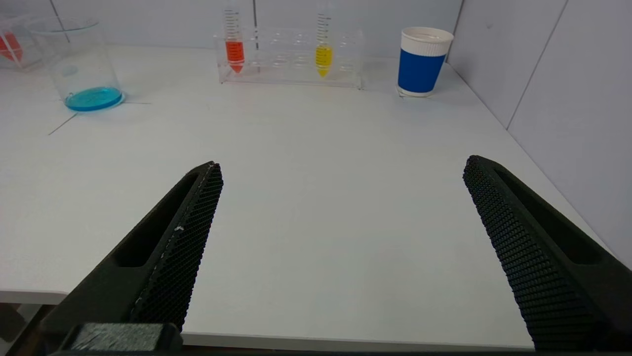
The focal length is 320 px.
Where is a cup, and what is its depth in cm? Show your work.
Location: (426, 41)
Edge pixels: (422, 96), (428, 27)
Apparent span = √((428 - 422)² + (96 - 27)²) = 69 px
True span ≈ 10.7 cm
Depth = focal length × true span / apparent span = 320 × 10.7 / 69 = 49.6 cm
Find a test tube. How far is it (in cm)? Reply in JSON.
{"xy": [233, 40], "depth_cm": 51.5}
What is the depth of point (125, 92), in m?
0.49
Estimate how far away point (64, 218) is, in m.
0.28
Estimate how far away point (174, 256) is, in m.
0.08
